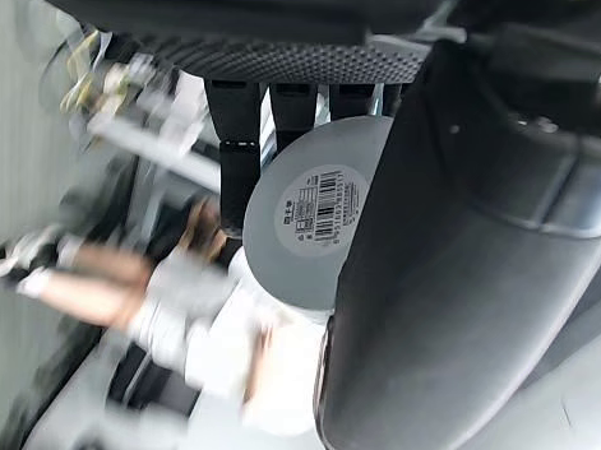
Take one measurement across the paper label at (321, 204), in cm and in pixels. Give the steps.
True size ≈ 3.0 cm
Opposite edges: (300, 255), (339, 164)
Size in pixels = sqrt((339 - 300)^2 + (255 - 164)^2) = 99 px
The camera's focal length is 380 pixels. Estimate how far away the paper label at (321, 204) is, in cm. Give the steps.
Depth = focal length * true size / size in pixels = 380 * 3.0 / 99 = 11.5 cm
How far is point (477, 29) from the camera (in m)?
0.046
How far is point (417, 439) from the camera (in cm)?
6.5
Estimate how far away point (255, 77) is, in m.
0.093
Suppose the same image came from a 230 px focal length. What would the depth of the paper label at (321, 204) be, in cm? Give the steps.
Depth = focal length * true size / size in pixels = 230 * 3.0 / 99 = 7.0 cm
